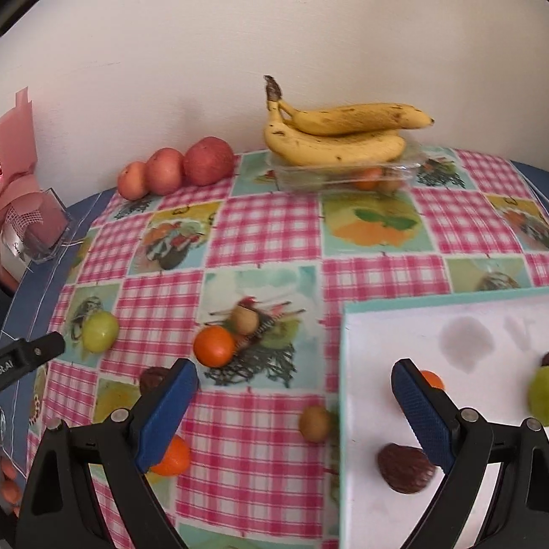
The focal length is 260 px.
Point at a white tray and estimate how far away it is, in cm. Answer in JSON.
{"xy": [484, 342], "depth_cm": 18.0}
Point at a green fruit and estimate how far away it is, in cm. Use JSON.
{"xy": [99, 328], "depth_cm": 21.5}
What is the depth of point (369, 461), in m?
0.15
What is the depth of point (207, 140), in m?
0.32
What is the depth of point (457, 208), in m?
0.26
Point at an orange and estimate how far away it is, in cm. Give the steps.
Pixel: (214, 343)
Edge pixels: (214, 325), (214, 367)
Span in pixels = 367 - 325 = 42 px
Physical span ≈ 3.4 cm
Distance from the camera = focal length × physical span / span in pixels = 260 × 3.4 / 42 = 21.0 cm
